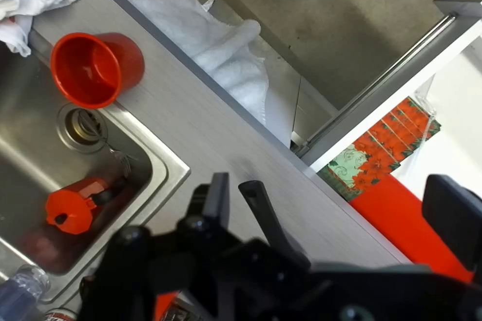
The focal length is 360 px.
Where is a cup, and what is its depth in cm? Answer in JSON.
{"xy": [132, 62], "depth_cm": 45.2}
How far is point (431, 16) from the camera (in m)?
1.246
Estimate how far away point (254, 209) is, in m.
0.460
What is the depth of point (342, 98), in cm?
141.7
